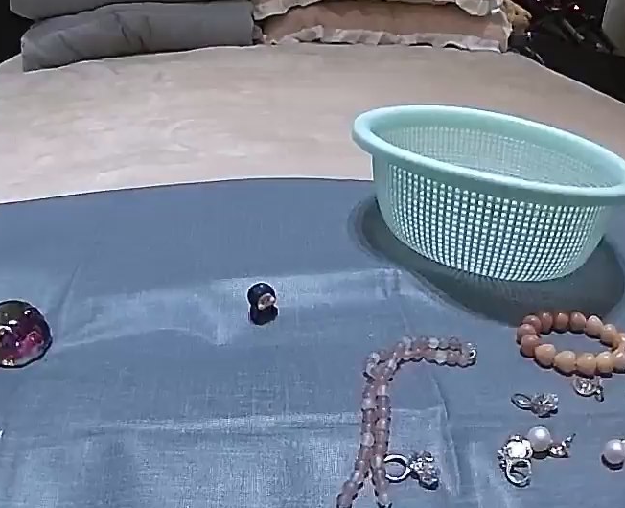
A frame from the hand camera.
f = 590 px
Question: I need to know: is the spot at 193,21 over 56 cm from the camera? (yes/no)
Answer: yes

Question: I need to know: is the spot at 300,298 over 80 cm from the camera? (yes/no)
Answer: no

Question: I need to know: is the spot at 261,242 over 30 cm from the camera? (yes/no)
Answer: yes

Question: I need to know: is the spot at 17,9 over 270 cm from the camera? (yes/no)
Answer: no

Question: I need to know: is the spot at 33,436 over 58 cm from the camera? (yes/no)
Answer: no

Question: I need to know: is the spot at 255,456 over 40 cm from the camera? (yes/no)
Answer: no

